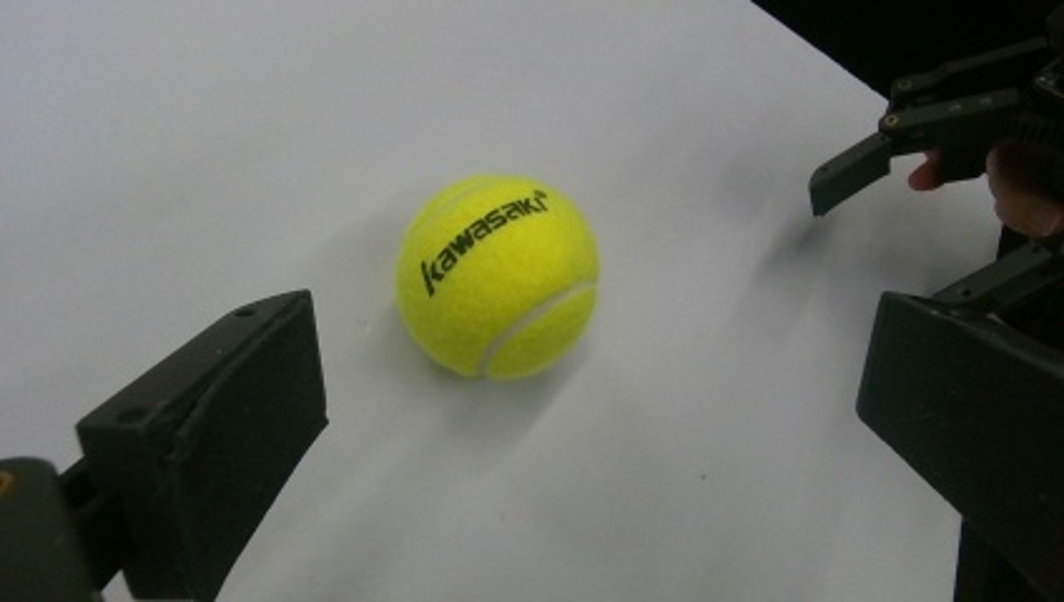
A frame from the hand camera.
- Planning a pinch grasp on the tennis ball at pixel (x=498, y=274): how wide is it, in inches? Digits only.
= 2.3
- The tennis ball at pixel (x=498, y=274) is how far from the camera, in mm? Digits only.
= 148
